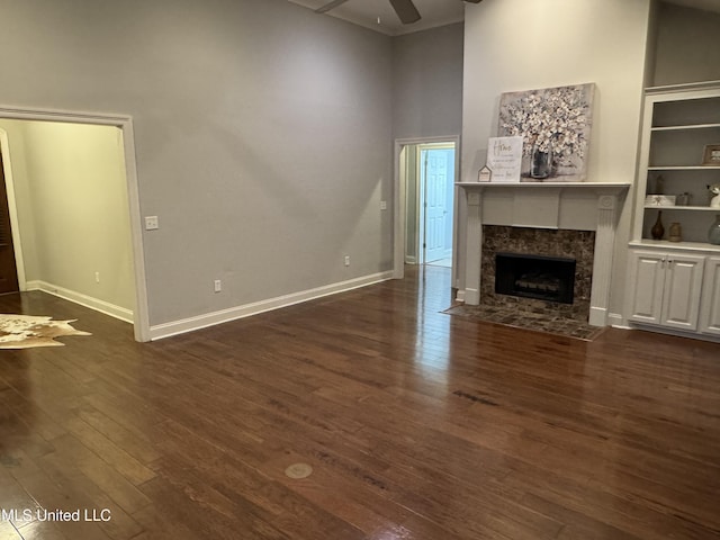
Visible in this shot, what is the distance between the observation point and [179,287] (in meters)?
4.97

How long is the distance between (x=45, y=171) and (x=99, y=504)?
551 centimetres

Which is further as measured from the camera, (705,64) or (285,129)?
(285,129)

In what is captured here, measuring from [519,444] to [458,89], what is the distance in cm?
501

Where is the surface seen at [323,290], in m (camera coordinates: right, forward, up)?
(-0.49, 6.57, -0.28)

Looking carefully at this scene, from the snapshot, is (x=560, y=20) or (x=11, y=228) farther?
(x=11, y=228)

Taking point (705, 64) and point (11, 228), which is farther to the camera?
point (11, 228)

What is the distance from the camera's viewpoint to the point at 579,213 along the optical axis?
5.09 meters

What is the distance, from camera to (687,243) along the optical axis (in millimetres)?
4824

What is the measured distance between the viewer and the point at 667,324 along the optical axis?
15.6 feet

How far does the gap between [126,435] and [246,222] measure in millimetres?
2950

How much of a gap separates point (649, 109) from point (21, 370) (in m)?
6.07

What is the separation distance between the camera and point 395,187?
7.41 m

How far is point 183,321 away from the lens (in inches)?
198

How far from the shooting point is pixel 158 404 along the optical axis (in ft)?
11.2

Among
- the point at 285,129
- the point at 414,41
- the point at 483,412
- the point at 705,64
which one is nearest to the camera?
the point at 483,412

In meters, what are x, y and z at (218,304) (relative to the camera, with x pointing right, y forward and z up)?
(-1.55, 5.35, -0.38)

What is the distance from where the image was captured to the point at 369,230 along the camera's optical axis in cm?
718

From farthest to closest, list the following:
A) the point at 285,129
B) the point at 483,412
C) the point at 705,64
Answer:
the point at 285,129
the point at 705,64
the point at 483,412

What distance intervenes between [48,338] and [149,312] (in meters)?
1.08

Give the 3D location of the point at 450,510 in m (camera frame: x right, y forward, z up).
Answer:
(0.43, 2.31, -1.14)

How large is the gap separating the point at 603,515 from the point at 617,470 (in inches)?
16.8

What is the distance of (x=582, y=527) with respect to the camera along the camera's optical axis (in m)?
2.20
